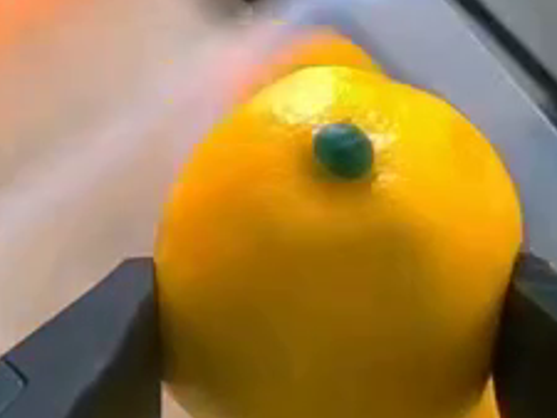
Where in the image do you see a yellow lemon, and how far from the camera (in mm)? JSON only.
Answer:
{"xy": [342, 265], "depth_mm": 90}

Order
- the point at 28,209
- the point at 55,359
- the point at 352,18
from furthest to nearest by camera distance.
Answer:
the point at 352,18, the point at 28,209, the point at 55,359

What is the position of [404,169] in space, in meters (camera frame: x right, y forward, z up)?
(0.014, 0.093, 0.005)

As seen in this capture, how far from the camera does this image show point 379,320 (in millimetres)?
90

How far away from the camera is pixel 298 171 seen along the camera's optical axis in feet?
0.30

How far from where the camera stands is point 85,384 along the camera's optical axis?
0.07m

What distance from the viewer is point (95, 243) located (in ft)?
0.83

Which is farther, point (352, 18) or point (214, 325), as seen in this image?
point (352, 18)

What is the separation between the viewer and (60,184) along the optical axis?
0.834 feet

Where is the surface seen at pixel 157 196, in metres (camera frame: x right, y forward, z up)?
(-0.041, 0.269, 0.005)

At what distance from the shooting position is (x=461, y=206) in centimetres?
9.4

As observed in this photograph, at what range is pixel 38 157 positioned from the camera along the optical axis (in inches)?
10.01

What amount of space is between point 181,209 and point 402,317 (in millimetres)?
29

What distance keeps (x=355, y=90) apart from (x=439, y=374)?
0.04m

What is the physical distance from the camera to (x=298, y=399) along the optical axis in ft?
0.30

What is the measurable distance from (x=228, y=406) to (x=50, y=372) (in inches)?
1.17

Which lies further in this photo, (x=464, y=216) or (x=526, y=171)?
(x=526, y=171)
